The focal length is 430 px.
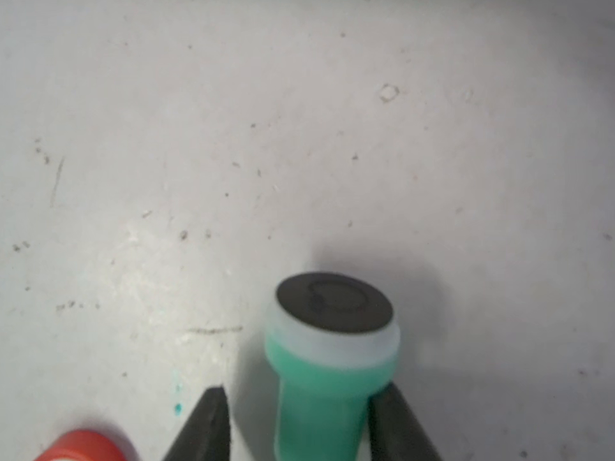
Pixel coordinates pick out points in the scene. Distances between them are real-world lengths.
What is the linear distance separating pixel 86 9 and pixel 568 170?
4.81 inches

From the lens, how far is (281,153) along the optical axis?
0.332ft

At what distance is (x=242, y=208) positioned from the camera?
104 mm

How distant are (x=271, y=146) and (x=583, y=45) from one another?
0.236 ft

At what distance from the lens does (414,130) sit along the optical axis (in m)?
0.10

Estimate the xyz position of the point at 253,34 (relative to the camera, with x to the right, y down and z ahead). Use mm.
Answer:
(-13, -45, 99)

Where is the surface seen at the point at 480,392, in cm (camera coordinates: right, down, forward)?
(3.8, 3.2, 10.1)

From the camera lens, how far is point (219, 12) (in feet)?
0.33

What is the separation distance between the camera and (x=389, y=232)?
100 mm

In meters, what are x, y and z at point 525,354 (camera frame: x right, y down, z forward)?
(0.047, 0.024, 0.099)

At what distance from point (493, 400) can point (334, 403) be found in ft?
0.12

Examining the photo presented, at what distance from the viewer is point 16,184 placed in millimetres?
112

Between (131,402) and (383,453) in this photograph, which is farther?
(131,402)

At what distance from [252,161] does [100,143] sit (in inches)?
1.61

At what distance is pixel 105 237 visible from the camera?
11.0 centimetres

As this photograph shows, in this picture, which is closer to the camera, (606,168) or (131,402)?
(606,168)

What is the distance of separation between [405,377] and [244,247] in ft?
0.15

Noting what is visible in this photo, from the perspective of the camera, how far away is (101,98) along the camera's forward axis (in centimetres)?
10.6

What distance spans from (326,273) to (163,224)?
4.2cm

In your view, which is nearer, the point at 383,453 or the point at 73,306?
the point at 383,453

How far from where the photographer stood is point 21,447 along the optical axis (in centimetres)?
11.8
